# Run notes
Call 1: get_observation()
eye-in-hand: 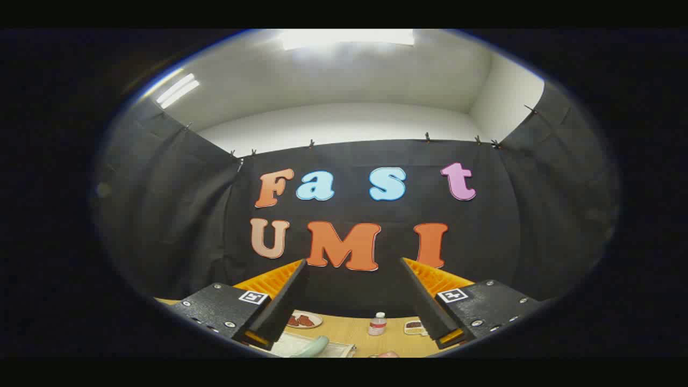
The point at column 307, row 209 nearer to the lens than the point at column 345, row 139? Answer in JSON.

{"result": true}

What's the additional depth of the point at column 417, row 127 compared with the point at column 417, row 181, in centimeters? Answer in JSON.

{"result_cm": 90.2}

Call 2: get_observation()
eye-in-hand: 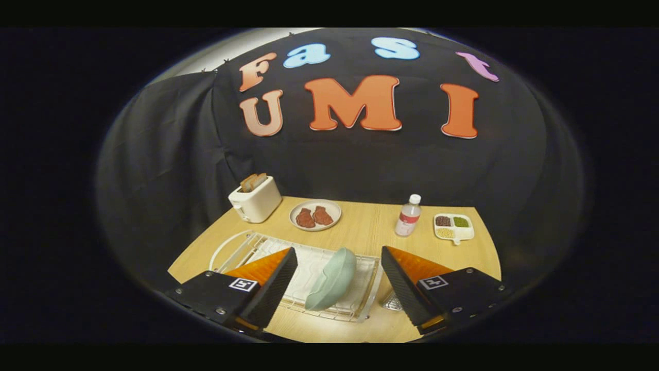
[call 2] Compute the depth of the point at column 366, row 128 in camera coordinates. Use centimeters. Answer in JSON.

{"result_cm": 54.2}

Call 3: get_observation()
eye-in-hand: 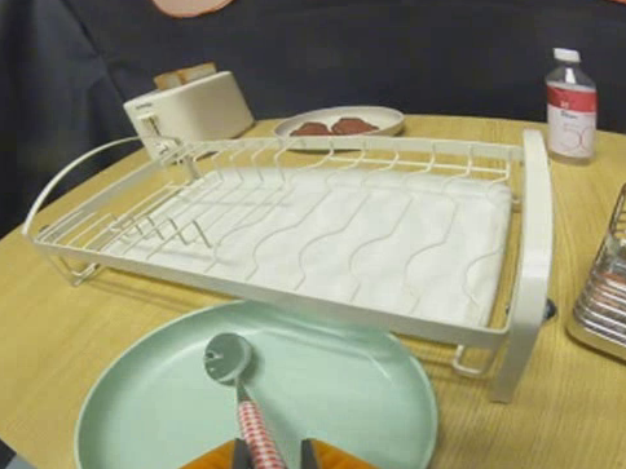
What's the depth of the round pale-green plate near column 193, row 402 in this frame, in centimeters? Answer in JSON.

{"result_cm": 21.7}

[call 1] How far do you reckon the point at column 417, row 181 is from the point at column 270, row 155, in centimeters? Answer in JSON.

{"result_cm": 97.9}

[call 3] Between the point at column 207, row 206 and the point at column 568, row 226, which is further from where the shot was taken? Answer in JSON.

{"result": "point at column 207, row 206"}

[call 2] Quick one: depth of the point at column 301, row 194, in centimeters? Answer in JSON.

{"result_cm": 78.7}

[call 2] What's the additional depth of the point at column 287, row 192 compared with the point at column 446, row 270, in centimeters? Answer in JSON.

{"result_cm": 72.8}

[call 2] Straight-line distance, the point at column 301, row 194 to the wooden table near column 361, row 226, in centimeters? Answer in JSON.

{"result_cm": 36.6}

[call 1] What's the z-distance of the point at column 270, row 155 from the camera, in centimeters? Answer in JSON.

{"result_cm": 111.8}

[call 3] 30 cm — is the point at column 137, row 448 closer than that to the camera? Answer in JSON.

{"result": true}

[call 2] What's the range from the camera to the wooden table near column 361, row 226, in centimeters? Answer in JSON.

{"result_cm": 54.1}

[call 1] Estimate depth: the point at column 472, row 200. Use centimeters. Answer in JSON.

{"result_cm": 75.8}

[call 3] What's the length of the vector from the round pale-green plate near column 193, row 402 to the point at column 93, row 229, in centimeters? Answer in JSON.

{"result_cm": 34.0}

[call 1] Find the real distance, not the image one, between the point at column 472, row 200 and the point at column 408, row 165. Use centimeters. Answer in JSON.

{"result_cm": 41.6}

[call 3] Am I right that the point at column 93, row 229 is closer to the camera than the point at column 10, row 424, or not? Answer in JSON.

{"result": false}

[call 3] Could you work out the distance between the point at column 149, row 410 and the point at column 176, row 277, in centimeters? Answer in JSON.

{"result_cm": 10.4}

